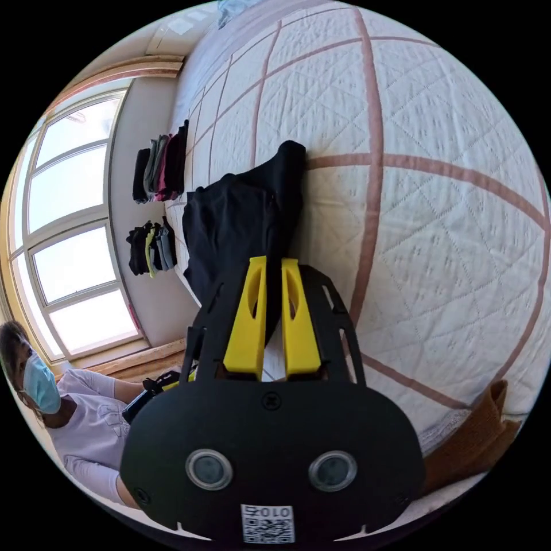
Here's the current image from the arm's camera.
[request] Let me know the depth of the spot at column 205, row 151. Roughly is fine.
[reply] approximately 30 centimeters
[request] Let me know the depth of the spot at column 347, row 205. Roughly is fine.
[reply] approximately 12 centimeters
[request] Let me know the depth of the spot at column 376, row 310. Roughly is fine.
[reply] approximately 12 centimeters
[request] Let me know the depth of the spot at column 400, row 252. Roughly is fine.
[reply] approximately 9 centimeters
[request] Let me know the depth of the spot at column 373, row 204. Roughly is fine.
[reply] approximately 10 centimeters
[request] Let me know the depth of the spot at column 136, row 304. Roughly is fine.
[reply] approximately 118 centimeters
